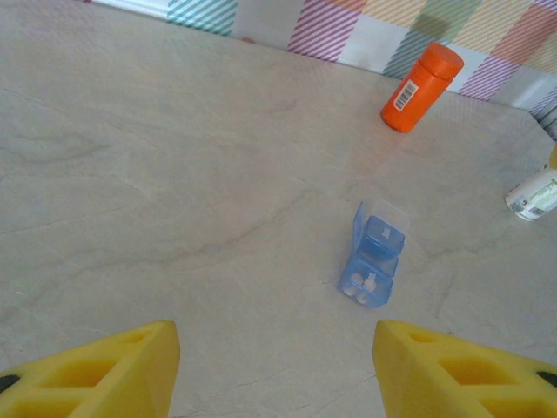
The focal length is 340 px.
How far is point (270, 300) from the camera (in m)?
0.269
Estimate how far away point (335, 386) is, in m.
0.246
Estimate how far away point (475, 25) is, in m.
0.537
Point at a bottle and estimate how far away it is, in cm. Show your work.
Pixel: (438, 65)
Edge pixels: (405, 76), (435, 99)
Apparent size = √((435 - 405)² + (99 - 76)²) = 38 px
Physical size ≈ 4.8 cm
Depth = focal length · physical size / apparent size = 340 · 4.8 / 38 = 42.9 cm
